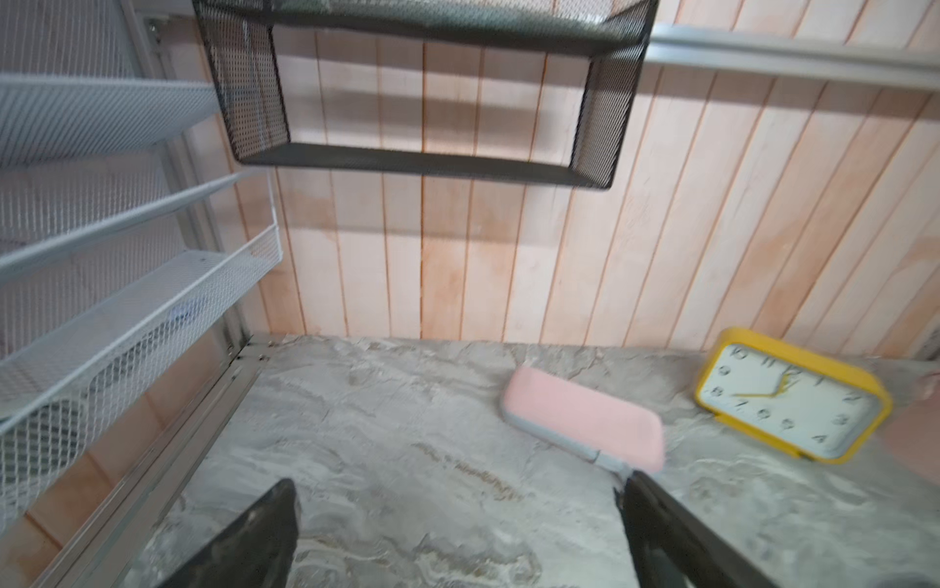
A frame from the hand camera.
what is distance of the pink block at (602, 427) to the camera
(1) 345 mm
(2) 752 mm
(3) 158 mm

(1) 345 mm

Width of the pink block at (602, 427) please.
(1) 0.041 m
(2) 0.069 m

(2) 0.069 m

